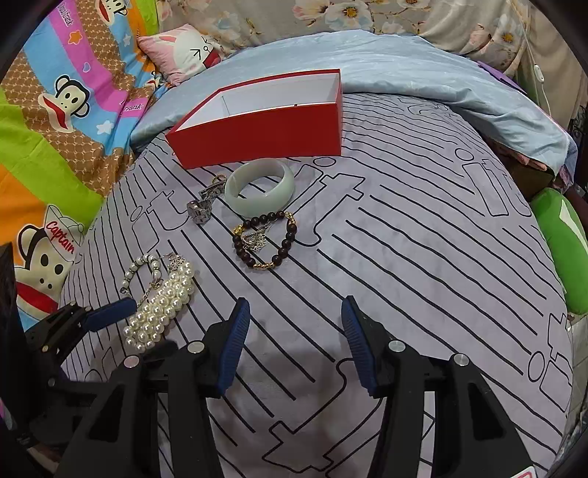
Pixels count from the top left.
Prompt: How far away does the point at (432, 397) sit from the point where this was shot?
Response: I'd say 10.5 centimetres.

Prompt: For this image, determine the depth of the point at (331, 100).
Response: 33.5 centimetres or so.

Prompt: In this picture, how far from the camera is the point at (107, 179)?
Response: About 41.4 centimetres.

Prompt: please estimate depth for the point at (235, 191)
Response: Approximately 23.4 centimetres.

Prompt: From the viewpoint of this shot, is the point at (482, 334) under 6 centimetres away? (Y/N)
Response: N

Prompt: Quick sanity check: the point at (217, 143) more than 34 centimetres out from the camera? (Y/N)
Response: N

